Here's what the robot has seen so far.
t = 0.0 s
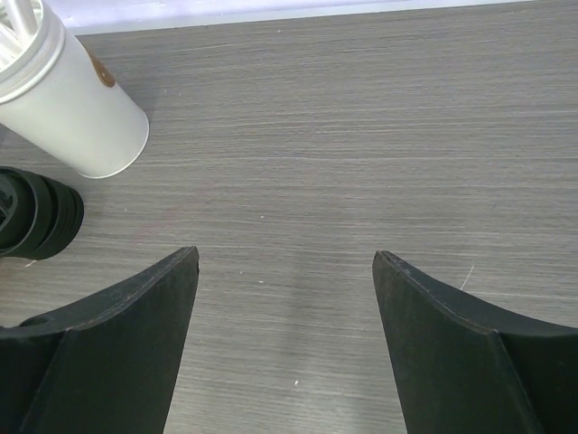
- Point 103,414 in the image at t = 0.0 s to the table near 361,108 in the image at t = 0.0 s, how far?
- 35.4 centimeters
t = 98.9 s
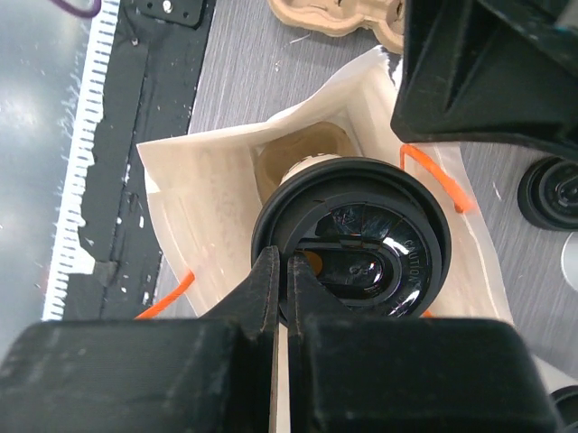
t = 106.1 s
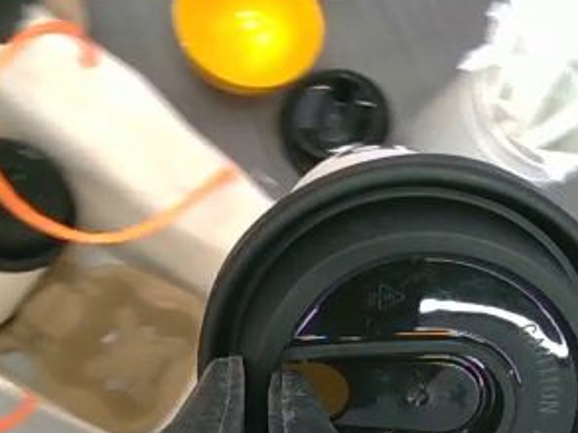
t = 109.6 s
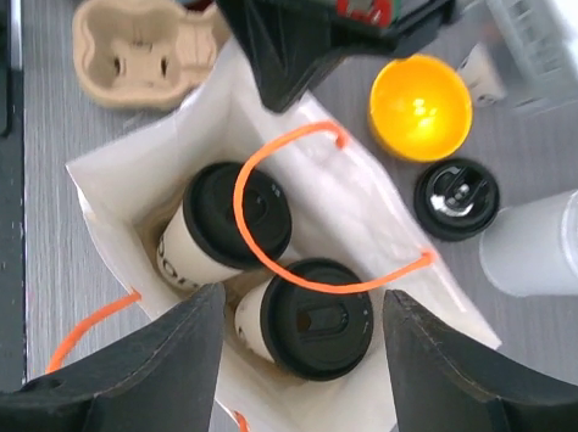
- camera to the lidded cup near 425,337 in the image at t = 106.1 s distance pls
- 14.3 centimeters
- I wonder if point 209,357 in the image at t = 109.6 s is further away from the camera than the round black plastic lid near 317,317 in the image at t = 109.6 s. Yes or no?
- no
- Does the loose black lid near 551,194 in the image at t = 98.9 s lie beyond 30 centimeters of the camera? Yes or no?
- yes
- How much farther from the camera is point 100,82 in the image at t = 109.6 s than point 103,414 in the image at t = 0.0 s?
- 37.4 centimeters
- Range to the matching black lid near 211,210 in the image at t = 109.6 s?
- 34.0 centimeters
